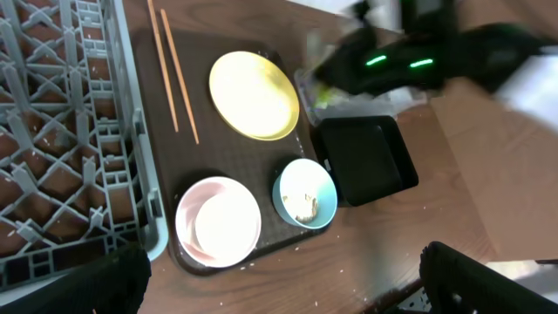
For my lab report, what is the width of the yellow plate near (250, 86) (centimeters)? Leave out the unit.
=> 18.5
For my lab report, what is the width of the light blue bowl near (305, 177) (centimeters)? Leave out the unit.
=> 11.7
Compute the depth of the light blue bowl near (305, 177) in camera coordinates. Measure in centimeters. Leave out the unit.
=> 51.9
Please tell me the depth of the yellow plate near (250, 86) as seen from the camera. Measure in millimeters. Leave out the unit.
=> 541
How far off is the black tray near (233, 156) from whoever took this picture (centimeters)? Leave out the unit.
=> 47.4
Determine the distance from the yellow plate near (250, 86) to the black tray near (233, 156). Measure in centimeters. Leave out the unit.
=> 15.1
